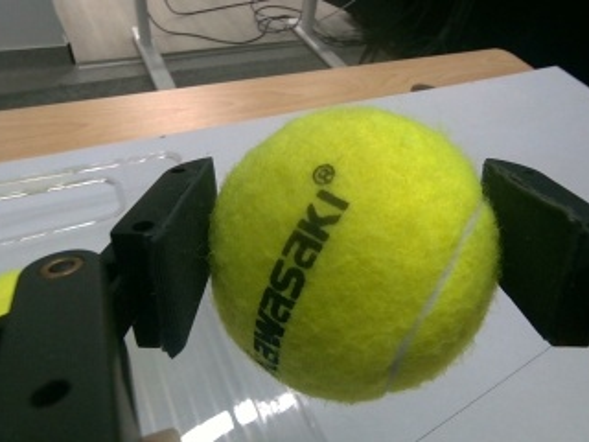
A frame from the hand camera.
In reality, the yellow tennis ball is 0.055 metres wide.
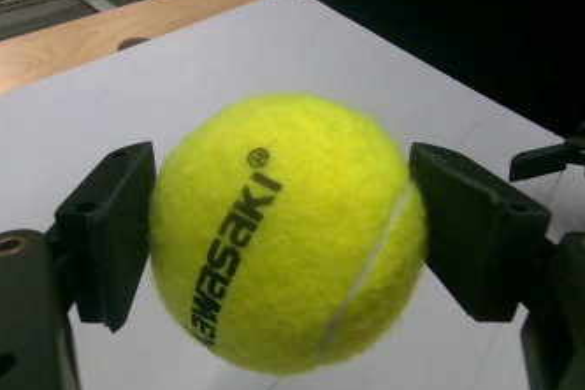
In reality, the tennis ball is 0.055 metres wide.
